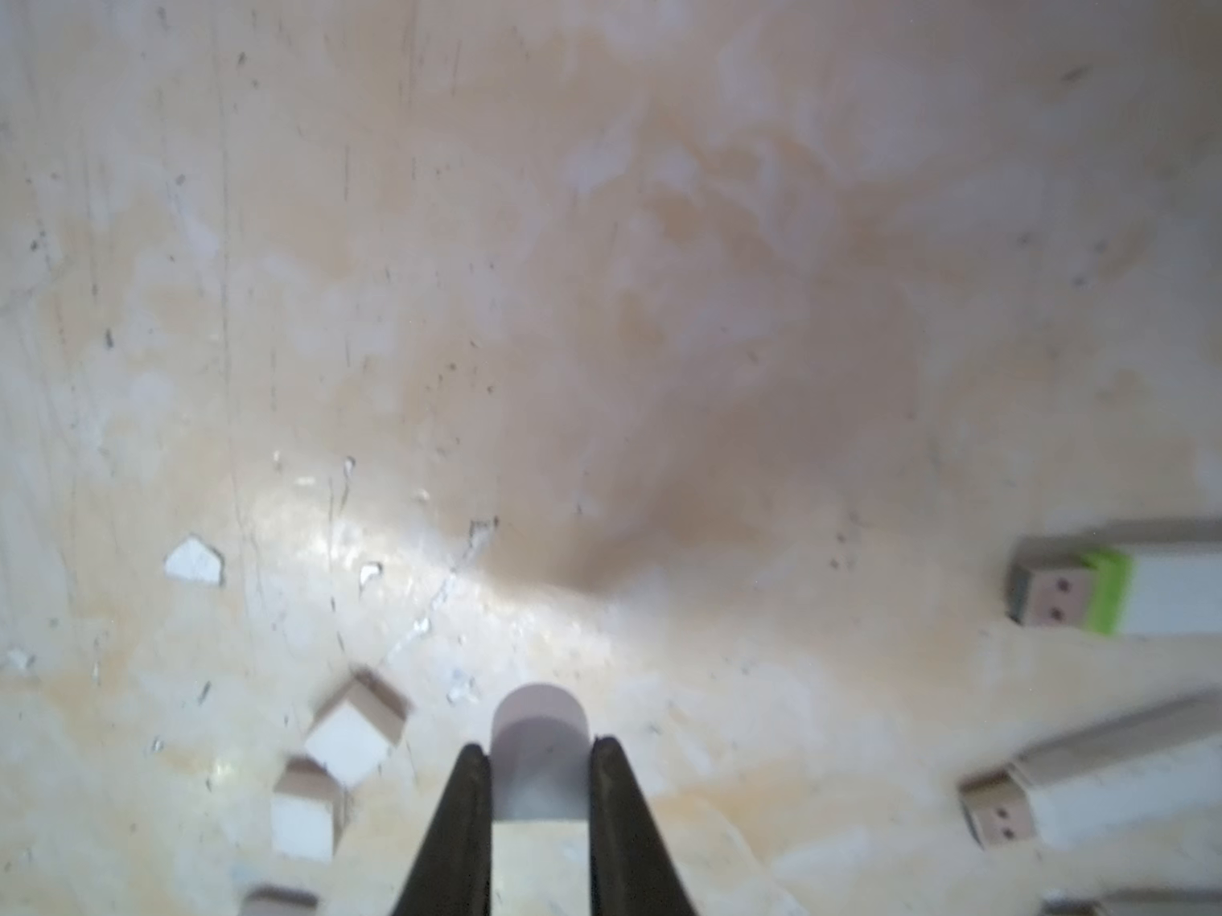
The real width of the loose covers is roughly 0.02 meters.
Straight-line distance, the tabletop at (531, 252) to the pale cover at (540, 712): 0.08 meters.
The estimated depth of the pale cover from the camera is 0.09 meters.
From the look of it, the loose covers are 0.13 meters from the camera.
